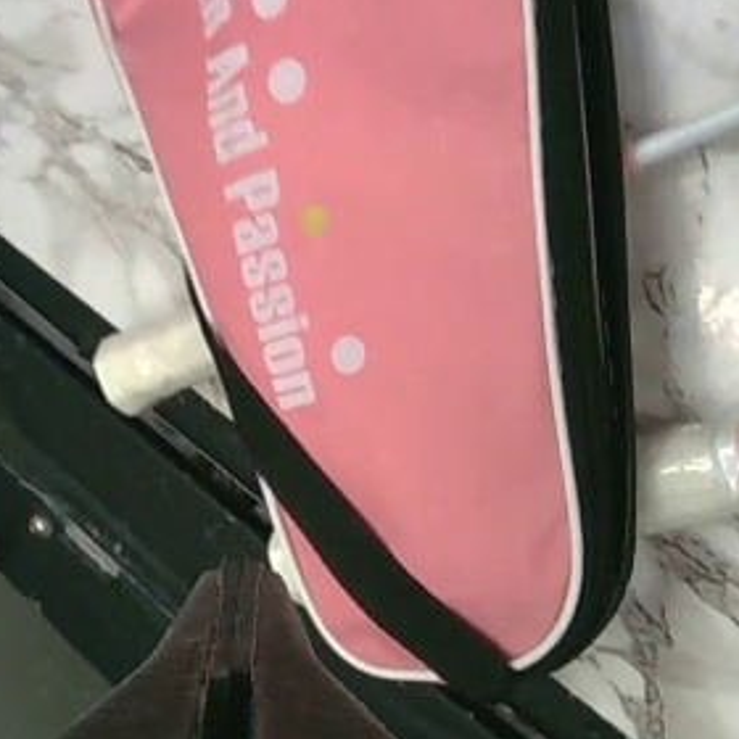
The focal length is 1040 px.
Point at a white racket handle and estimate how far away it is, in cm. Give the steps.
Location: (154, 362)
Opposite edges: (138, 330), (166, 396)
Size in pixels = sqrt((166 - 138)^2 + (396 - 330)^2) = 72 px
Actual size ≈ 2.5 cm
Depth = focal length * actual size / size in pixels = 1040 * 2.5 / 72 = 36.1 cm
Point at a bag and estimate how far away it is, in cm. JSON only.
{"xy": [352, 6], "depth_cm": 27.5}
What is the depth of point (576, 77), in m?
0.251
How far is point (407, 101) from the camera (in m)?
0.271
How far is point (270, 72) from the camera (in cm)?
28.9
